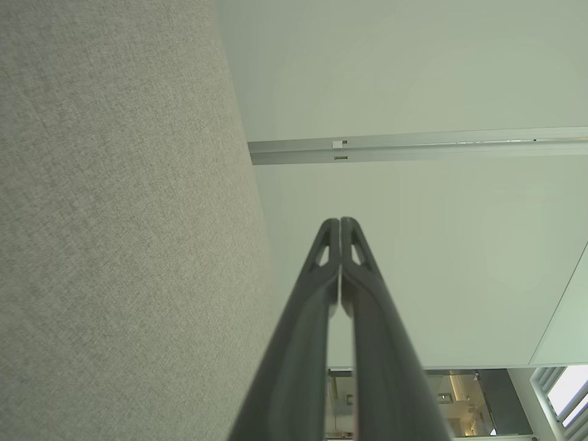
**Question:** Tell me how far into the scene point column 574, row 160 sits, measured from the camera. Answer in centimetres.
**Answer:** Approximately 66.5 centimetres

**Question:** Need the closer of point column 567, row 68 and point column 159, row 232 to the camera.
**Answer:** Point column 159, row 232

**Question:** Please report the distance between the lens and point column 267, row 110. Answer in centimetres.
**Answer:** Approximately 73.3 centimetres

